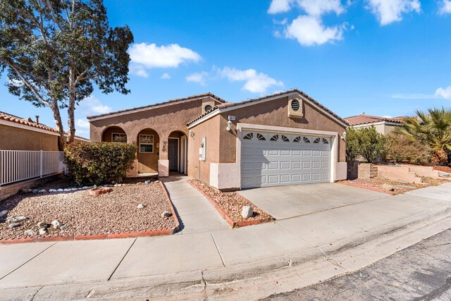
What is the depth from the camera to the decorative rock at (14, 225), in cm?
480.5
